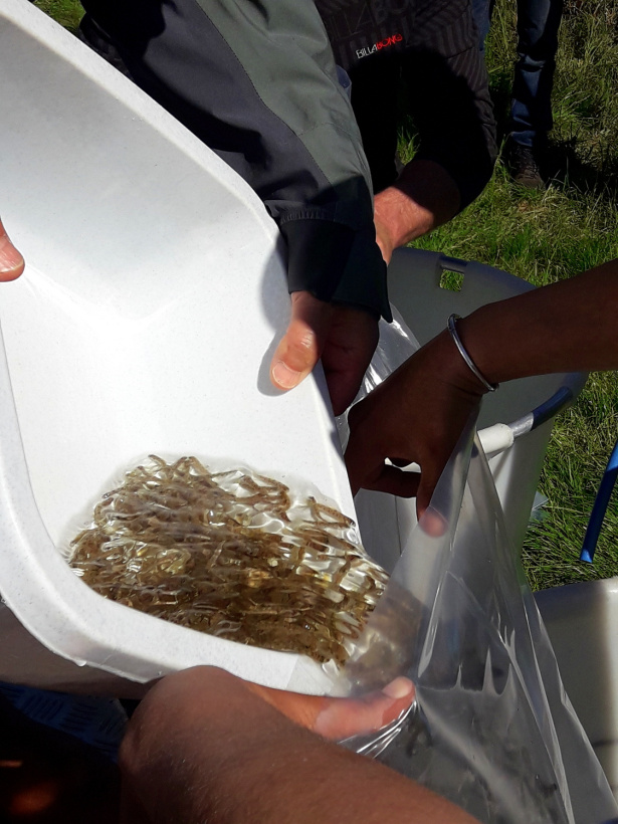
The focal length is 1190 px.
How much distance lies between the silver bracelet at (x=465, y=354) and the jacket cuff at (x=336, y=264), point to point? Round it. 0.16 m
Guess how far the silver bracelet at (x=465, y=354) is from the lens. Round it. 0.95 m
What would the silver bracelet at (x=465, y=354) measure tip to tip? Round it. 0.07 m
